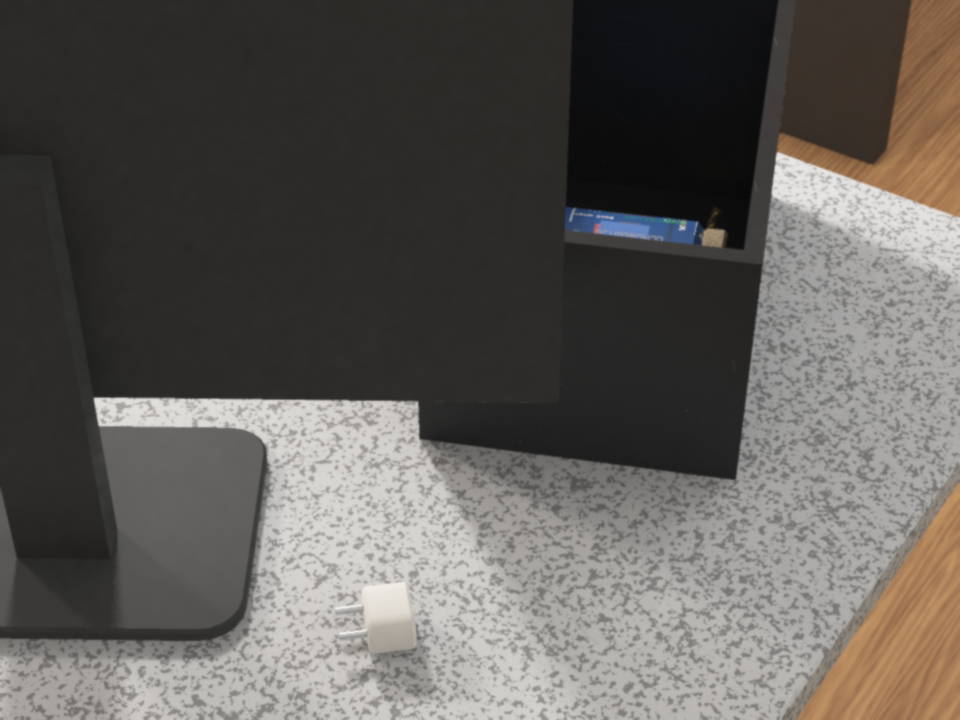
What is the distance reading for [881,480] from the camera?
1194 millimetres

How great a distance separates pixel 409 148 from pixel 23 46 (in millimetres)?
193

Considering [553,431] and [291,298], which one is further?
[553,431]

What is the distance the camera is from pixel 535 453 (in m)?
1.21

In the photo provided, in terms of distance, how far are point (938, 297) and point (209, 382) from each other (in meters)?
0.53

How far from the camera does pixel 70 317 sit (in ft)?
3.35

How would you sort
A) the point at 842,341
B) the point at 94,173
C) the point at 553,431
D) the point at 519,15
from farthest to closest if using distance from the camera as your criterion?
1. the point at 842,341
2. the point at 553,431
3. the point at 94,173
4. the point at 519,15

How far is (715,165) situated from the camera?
139.3 cm

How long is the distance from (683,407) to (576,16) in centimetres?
32.1

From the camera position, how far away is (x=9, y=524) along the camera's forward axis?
1113 millimetres

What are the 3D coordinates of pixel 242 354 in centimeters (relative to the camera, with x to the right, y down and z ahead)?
(-13.0, -0.3, 105.9)

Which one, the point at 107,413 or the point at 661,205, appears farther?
the point at 661,205

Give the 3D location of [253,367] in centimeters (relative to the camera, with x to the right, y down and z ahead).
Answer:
(-12.5, 0.4, 106.5)

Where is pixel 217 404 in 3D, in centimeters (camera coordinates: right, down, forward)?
(-16.9, 2.9, 124.6)

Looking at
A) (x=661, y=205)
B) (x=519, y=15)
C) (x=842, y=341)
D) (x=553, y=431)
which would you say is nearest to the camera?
(x=519, y=15)

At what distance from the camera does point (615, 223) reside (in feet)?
4.08

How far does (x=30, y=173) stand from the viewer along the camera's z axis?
0.96 meters

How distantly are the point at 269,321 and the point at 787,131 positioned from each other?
1.88 m

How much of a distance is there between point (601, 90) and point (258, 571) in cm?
44.8

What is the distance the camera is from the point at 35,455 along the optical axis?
1.08 m

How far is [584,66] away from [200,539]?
1.473ft

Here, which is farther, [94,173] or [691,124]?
[691,124]

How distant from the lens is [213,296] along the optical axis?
1.03 meters
